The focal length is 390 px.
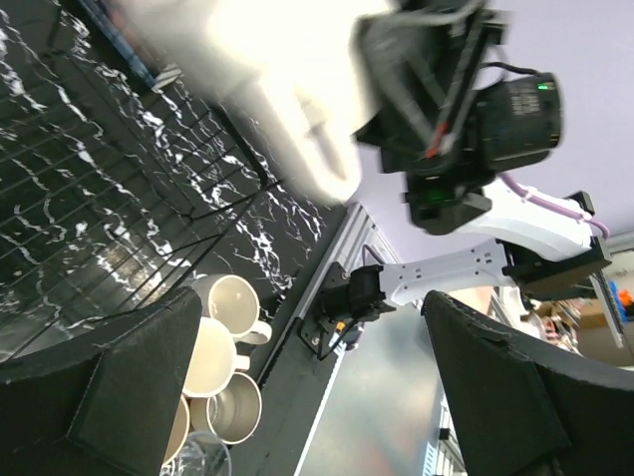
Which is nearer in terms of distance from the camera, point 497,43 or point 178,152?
point 497,43

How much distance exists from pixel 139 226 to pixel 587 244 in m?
0.55

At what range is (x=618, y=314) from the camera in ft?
3.26

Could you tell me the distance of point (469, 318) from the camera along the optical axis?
0.11 m

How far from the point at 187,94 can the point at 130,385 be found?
0.65m

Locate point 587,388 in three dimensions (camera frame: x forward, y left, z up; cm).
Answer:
(6.2, -4.4, -2.4)

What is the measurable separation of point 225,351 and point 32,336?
195mm

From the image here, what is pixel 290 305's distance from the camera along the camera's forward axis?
68.3 cm

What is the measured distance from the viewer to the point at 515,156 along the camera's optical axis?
0.947ft

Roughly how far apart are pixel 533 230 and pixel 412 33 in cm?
31.4

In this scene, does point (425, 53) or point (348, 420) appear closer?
point (425, 53)

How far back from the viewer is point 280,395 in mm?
603

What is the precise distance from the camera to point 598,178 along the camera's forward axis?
72.9 cm

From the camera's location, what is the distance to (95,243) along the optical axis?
1.534ft

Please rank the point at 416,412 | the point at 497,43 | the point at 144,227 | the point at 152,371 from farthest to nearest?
the point at 416,412 > the point at 144,227 > the point at 497,43 > the point at 152,371

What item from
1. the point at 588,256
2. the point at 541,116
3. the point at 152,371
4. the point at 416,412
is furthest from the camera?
the point at 416,412

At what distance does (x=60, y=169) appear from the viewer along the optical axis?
1.521ft

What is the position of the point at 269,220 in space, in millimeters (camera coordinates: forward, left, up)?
(709, 86, 33)

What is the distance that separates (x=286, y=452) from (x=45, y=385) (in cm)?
59.3

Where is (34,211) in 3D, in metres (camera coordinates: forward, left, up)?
(0.429, 0.315, 0.030)

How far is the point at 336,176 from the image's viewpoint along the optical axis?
16.9 centimetres

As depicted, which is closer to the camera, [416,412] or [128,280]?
[128,280]

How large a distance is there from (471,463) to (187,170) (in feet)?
1.90
